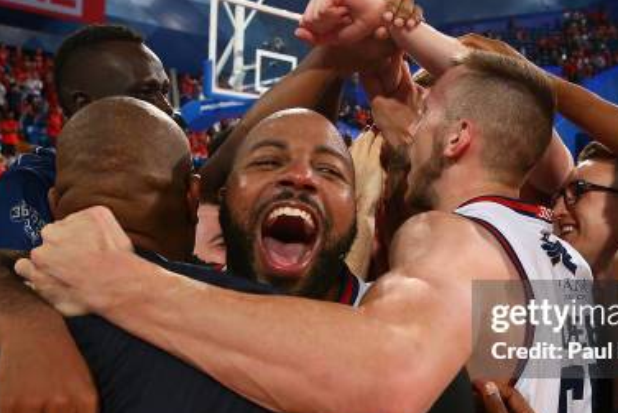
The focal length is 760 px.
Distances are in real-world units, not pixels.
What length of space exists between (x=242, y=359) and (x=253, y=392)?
0.06m

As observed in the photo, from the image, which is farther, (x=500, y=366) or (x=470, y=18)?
(x=470, y=18)

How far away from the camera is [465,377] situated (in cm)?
135

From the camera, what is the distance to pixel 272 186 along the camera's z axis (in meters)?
2.09

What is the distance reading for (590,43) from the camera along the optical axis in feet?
77.5

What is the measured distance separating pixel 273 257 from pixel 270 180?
0.22 m

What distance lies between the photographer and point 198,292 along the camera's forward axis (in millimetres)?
1224

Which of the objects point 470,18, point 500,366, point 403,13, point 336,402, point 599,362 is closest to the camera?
point 336,402

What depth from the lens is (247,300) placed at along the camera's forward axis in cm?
122

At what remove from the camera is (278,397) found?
1146 mm

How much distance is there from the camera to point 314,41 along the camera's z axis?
2.59 meters

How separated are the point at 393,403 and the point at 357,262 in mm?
1521

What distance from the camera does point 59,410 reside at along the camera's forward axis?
3.80 ft

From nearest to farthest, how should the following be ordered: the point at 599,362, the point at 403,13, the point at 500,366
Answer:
the point at 500,366 → the point at 599,362 → the point at 403,13

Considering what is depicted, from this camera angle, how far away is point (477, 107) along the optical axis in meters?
2.02

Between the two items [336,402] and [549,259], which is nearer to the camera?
[336,402]

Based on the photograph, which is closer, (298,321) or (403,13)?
(298,321)

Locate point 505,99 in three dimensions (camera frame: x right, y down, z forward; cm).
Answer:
(53, -29, 202)

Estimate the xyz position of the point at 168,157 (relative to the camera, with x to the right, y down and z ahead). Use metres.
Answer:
(-0.27, -0.09, 1.50)

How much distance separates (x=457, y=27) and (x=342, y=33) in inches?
1039

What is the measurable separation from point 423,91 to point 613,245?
92cm

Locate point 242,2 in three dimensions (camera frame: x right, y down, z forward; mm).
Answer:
(-1070, -3323, 12645)

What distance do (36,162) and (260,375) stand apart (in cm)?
174
